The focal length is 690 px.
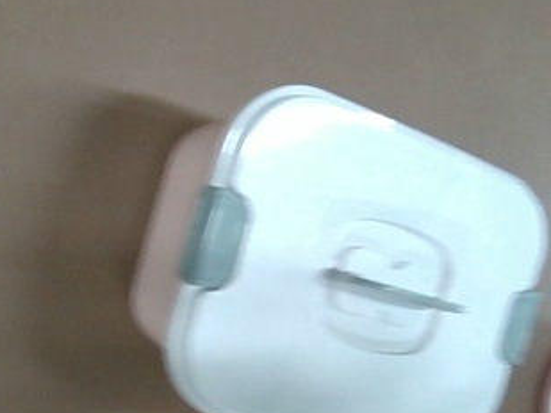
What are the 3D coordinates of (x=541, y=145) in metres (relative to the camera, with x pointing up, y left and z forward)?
(0.069, -0.304, 0.850)

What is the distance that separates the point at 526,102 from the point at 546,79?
4.1 cm

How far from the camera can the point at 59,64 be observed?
0.532 metres

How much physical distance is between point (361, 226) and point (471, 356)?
16.9 centimetres

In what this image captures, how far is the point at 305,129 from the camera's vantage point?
47.6cm

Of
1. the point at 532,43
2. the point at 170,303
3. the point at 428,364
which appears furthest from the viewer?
the point at 532,43

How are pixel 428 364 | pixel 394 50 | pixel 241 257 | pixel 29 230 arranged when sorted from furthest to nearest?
1. pixel 394 50
2. pixel 428 364
3. pixel 29 230
4. pixel 241 257

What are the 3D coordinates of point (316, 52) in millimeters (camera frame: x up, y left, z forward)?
(142, -36, 664)

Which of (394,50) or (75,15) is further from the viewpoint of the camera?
(394,50)

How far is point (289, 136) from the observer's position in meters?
0.470

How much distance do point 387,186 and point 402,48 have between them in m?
0.248

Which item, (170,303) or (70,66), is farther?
(70,66)

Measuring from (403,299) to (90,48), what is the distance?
31.4 cm

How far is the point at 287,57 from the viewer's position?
0.647 meters

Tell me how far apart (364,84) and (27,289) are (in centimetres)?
37.6

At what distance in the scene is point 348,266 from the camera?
0.508 meters

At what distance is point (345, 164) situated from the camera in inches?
19.57

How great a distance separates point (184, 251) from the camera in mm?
448

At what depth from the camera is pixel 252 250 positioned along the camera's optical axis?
0.461 m

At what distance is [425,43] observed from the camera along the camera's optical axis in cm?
73.7

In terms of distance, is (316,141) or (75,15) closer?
(316,141)

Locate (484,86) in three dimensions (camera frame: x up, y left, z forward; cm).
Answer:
(12.8, -22.1, 78.9)

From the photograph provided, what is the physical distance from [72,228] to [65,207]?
0.73 inches
